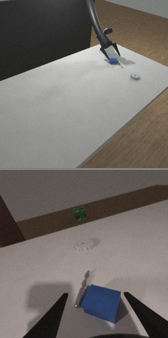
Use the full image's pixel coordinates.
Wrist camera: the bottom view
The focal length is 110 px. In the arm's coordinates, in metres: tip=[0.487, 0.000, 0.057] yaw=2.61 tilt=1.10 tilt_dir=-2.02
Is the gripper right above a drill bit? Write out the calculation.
Drill bit: pixel (82, 291)
Where the gripper would land if it went straight down: (96, 298)
Gap right in the picture ≈ -0.024 m
Gap up in the picture ≈ 0.025 m
Picture right, in the arm's axes = (cos(yaw), sin(yaw)) = (cos(2.61), sin(2.61)) = (-0.862, 0.507)
Picture up, in the arm's axes = (-sin(yaw), cos(yaw)) = (-0.507, -0.862)
Move = gap right * picture right + gap up * picture up = -0.024 * (-0.862, 0.507) + 0.025 * (-0.507, -0.862) = (0.008, -0.034) m
Target = tip + move = (0.487, 0.000) + (0.008, -0.034) = (0.495, -0.034) m
Length of the move = sqrt(0.008^2 + (-0.034)^2) = 0.035 m
Lined up (within 0.02 m)? 0.035 >= 0.02, so no
